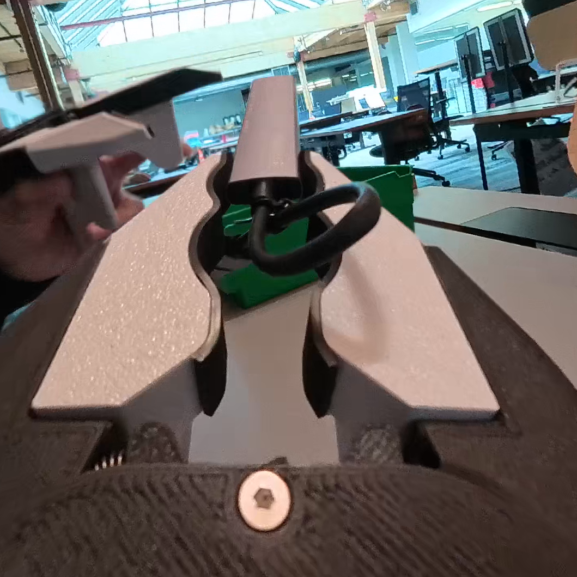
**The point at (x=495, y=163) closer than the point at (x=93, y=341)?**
No.

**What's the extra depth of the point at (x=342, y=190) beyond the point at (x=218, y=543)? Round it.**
2 inches.

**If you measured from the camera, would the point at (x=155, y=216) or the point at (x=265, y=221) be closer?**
The point at (x=155, y=216).

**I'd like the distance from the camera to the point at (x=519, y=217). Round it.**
24 inches.

